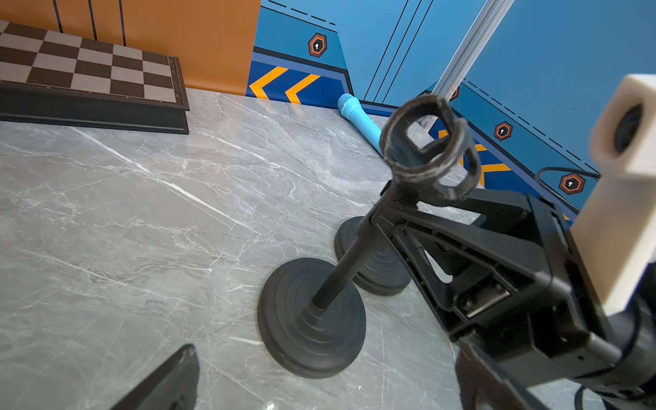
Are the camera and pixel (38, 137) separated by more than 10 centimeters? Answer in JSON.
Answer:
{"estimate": true}
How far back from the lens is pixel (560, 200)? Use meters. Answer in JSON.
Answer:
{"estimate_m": 0.620}
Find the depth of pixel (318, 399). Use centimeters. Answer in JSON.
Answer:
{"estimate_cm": 22.4}
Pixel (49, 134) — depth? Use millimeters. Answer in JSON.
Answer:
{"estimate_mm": 300}
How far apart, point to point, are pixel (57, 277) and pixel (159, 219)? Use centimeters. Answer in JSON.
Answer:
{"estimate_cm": 8.8}
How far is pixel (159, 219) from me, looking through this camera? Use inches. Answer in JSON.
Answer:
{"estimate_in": 11.1}
